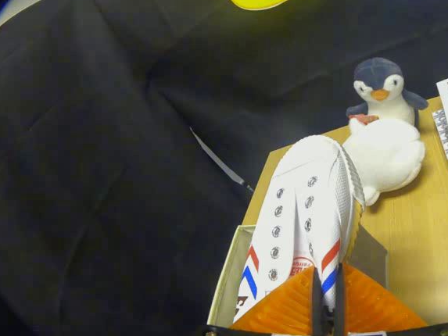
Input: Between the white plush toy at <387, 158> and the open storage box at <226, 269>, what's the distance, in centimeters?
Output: Straight line: 33.7cm.
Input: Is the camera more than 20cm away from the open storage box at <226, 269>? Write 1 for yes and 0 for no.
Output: 1
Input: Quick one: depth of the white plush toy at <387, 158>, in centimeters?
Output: I'd say 37.1cm.
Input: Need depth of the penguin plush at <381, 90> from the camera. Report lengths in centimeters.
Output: About 40.2cm from the camera.
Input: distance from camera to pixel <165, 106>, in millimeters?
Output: Estimated at 1025mm.
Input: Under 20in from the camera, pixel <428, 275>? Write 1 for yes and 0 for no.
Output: 1
